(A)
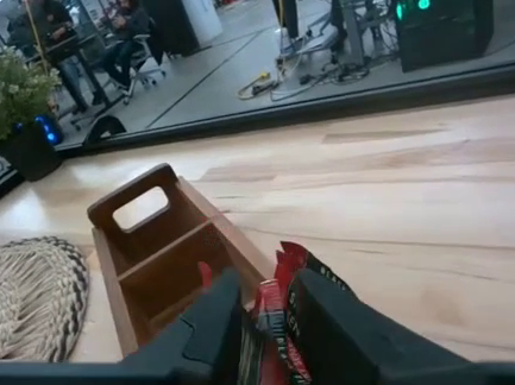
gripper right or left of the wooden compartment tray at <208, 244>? right
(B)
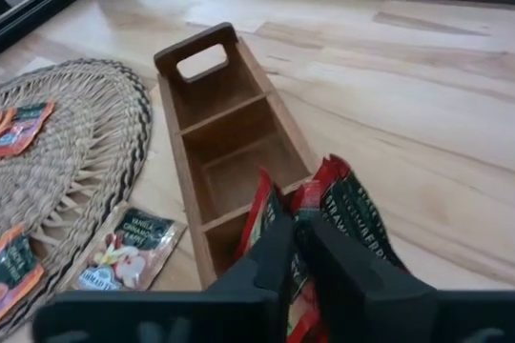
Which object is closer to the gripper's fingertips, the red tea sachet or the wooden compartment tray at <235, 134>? wooden compartment tray
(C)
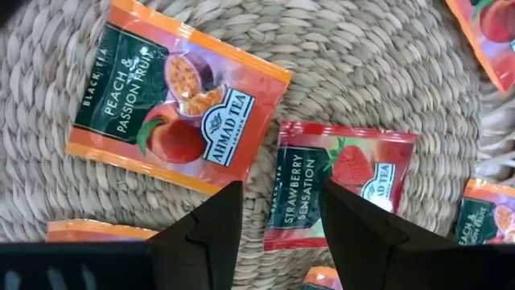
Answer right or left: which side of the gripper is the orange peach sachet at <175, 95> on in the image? left
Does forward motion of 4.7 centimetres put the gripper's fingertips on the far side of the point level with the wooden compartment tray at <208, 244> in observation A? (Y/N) N
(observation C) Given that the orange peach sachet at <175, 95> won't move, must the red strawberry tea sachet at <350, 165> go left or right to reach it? left
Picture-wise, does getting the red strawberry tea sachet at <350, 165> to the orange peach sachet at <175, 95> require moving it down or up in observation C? up
